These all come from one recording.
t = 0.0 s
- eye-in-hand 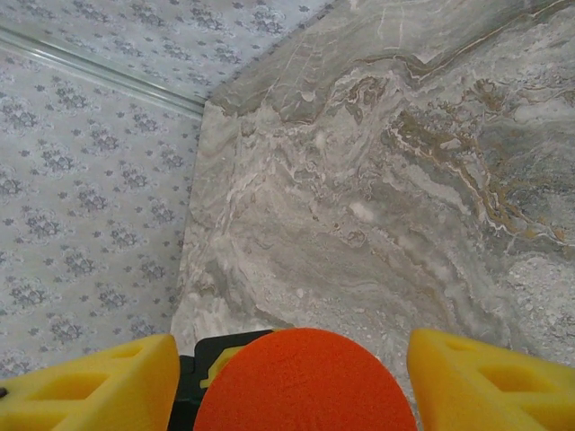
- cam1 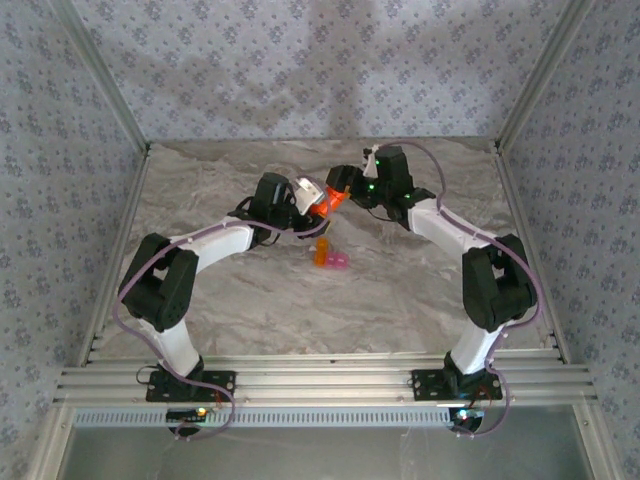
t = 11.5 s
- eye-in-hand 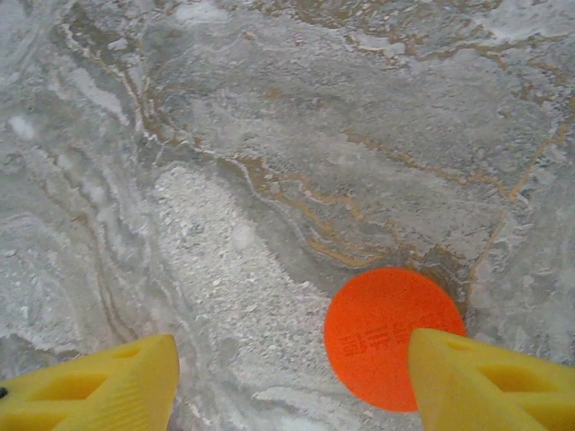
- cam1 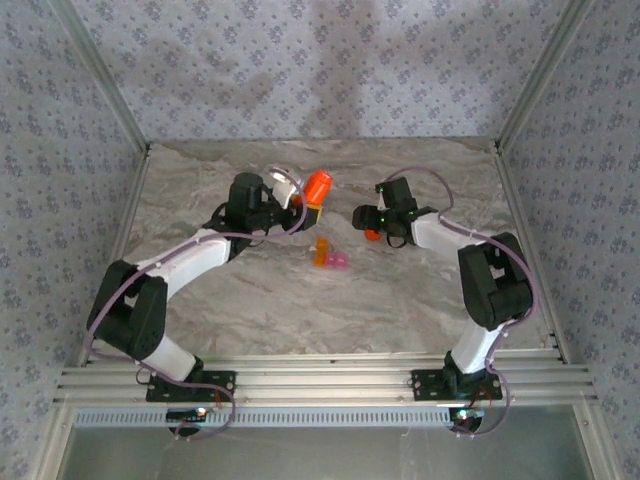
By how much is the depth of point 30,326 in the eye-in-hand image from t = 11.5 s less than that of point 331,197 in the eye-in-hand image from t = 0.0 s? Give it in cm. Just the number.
14.8
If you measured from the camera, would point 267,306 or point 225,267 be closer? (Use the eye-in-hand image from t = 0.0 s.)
point 267,306
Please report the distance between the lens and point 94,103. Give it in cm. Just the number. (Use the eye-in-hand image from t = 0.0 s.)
64.6
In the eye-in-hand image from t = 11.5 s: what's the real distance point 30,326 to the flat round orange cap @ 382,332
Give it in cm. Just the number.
22.0
